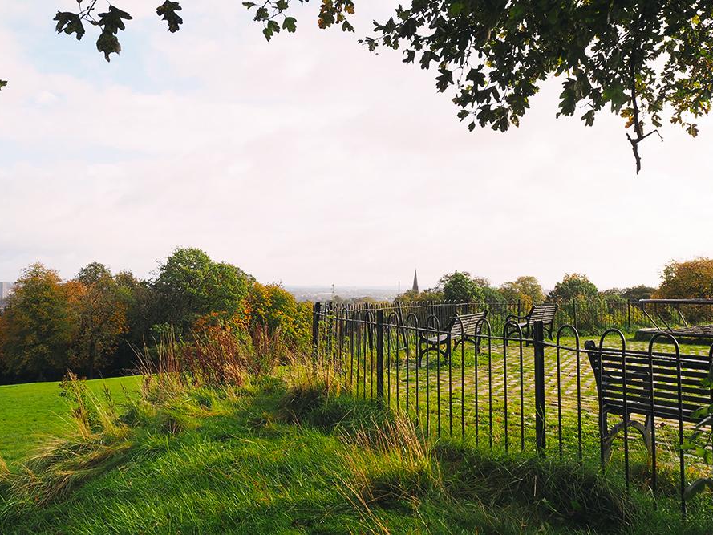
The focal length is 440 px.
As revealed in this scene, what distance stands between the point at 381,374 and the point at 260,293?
62.1ft

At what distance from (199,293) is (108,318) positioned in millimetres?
12764

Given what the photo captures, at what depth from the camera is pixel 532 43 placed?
3548 millimetres

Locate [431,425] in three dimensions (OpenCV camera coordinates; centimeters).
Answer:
(83, 173, 486)

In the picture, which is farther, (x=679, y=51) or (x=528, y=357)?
(x=528, y=357)

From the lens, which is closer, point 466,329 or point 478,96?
point 478,96

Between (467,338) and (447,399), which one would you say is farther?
(447,399)

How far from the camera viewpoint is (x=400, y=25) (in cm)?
390

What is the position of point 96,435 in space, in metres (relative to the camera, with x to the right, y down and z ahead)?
(-3.13, 2.03, 5.30)

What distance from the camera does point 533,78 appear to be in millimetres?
3722

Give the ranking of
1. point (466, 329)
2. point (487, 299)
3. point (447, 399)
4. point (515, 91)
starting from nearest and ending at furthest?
1. point (515, 91)
2. point (447, 399)
3. point (466, 329)
4. point (487, 299)

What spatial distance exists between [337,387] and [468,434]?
1798 mm

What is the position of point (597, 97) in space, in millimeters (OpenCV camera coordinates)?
(1473, -1041, 2726)

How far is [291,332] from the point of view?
13.6 m

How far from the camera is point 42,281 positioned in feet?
107

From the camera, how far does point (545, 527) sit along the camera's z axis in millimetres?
2748

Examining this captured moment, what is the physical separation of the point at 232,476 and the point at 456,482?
1.85 metres

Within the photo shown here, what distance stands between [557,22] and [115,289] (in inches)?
1574

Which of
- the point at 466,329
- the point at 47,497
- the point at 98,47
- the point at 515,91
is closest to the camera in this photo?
the point at 98,47

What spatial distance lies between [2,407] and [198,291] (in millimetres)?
14705

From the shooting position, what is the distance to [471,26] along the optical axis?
331 cm

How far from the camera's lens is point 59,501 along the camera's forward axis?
13.5 ft

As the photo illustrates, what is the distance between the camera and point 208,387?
706 centimetres
